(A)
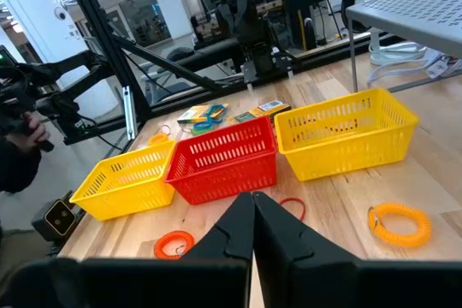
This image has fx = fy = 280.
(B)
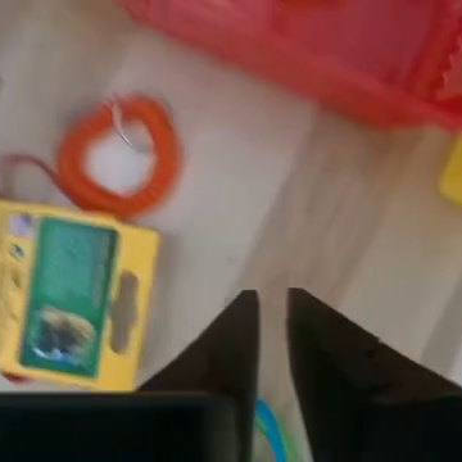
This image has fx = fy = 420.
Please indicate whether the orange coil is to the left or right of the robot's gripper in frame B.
left
